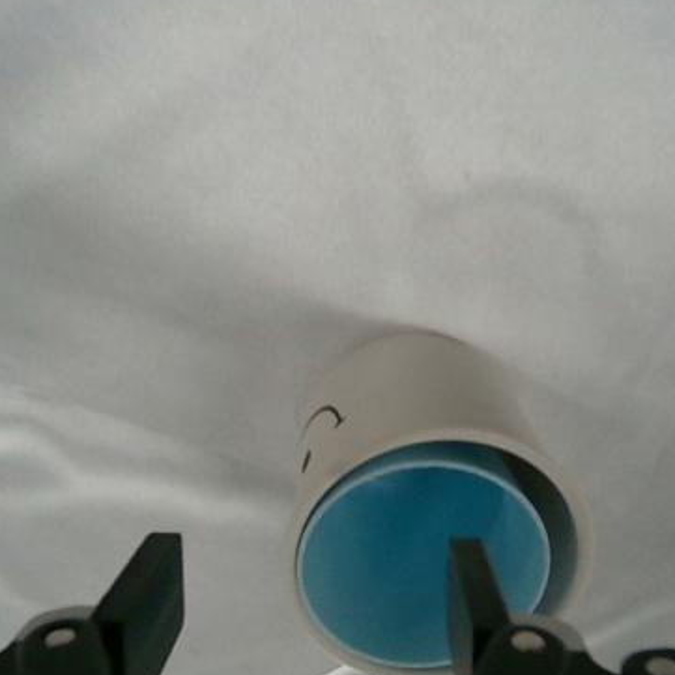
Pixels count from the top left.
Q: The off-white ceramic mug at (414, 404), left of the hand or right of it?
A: right
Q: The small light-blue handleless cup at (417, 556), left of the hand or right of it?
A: right
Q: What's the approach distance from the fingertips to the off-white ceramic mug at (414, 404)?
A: I'd say 5.4 centimeters.
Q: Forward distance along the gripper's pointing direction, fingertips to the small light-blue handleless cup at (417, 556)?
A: I'd say 9.1 centimeters.
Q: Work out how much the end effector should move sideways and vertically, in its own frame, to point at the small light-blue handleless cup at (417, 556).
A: It's 3.1 centimeters right and 3.1 centimeters down.
